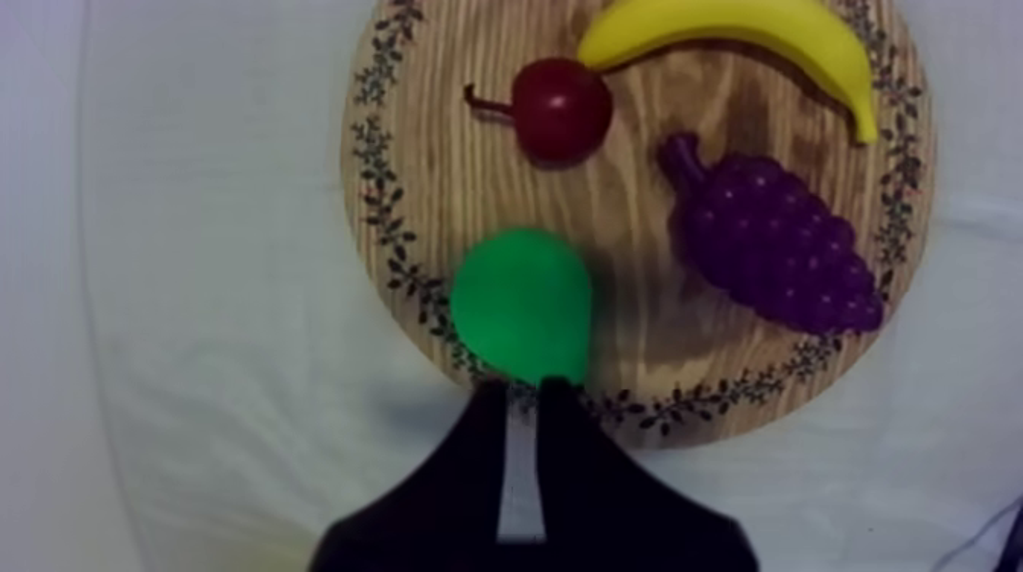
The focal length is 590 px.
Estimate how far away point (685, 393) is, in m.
0.309
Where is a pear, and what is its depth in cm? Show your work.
Position in the image: (522, 305)
Opposite edges: (520, 228), (520, 381)
Size in pixels = 381 - 228 = 153 px
True size ≈ 7.3 cm
Distance from the camera = focal length · true size / size in pixels = 590 · 7.3 / 153 = 28.2 cm
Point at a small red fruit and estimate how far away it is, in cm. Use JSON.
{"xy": [560, 111], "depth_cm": 25.3}
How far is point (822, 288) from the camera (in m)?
0.248
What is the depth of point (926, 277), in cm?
27.7
